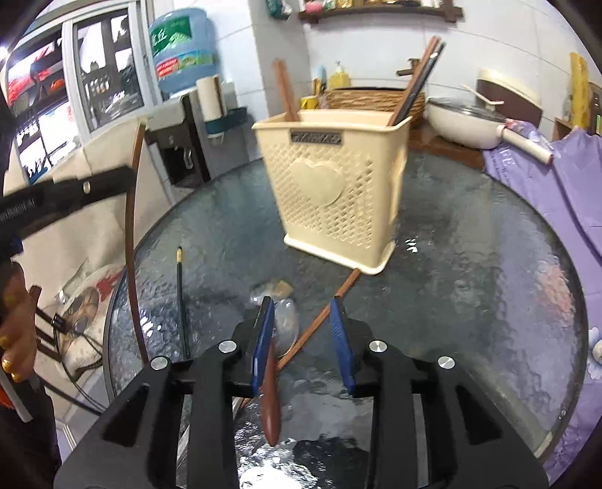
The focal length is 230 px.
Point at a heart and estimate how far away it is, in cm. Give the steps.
Position in the image: (320, 180)
Opposite edges: (299, 157), (338, 197)
Span in the image = √((338 - 299)² + (197 - 157)²) = 56 px
Physical span ≈ 5.1 cm
Depth = focal length × physical span / span in the image = 230 × 5.1 / 56 = 20.9 cm
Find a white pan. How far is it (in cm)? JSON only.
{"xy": [467, 124], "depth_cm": 46.4}
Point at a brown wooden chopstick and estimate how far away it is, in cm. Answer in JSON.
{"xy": [343, 289], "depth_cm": 22.7}
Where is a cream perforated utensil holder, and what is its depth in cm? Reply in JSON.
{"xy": [335, 167], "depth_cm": 18.5}
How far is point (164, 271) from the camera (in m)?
0.297
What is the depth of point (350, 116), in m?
0.212
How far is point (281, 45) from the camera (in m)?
0.740
